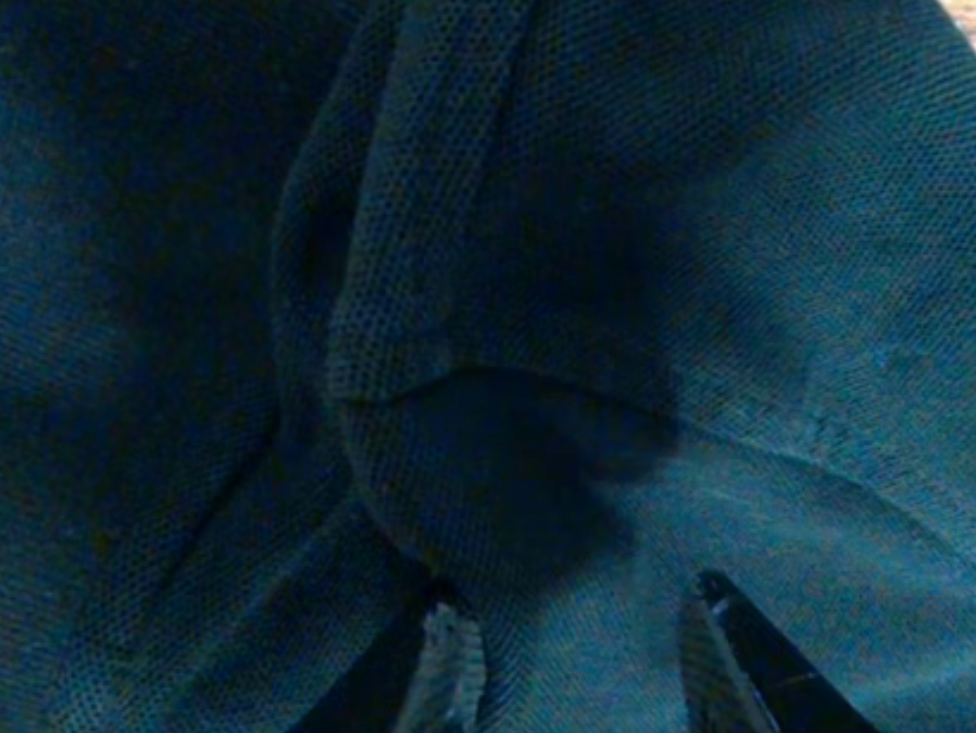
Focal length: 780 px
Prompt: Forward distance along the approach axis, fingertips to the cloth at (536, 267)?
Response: 23 millimeters

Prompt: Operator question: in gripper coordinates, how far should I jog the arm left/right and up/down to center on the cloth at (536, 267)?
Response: left by 5 millimeters / up by 36 millimeters

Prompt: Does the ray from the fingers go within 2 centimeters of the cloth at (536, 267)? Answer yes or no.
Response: no

